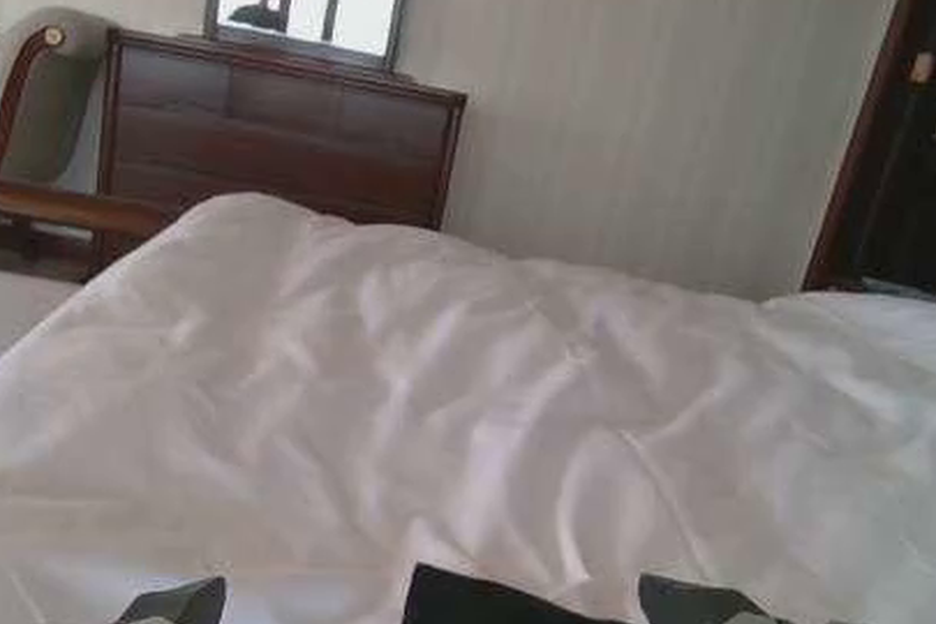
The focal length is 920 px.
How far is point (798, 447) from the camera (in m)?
0.802
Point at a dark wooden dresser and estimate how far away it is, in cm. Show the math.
Pixel: (204, 119)
Edge pixels: (105, 119), (452, 155)
Apparent span = sqrt((452 - 105)^2 + (155 - 119)^2) = 349 px
True span ≈ 112.8 cm
Depth = focal length * true span / apparent span = 920 * 112.8 / 349 = 297.4 cm
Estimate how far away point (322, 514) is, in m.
0.529
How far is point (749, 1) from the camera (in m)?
3.340
